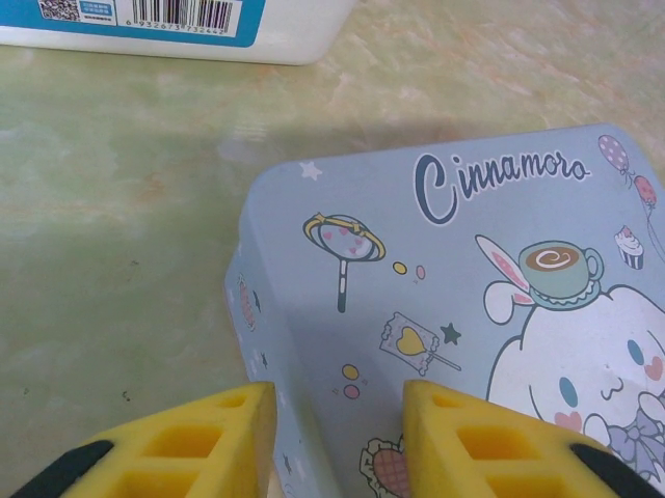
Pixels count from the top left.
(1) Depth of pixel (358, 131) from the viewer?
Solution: It's about 22.2 centimetres away.
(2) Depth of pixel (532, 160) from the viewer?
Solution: It's about 14.1 centimetres away.
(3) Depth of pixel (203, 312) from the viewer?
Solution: It's about 15.7 centimetres away.
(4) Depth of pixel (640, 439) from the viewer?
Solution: It's about 11.3 centimetres away.
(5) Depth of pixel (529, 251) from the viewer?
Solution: It's about 12.5 centimetres away.
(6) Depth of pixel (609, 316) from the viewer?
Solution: It's about 12.6 centimetres away.
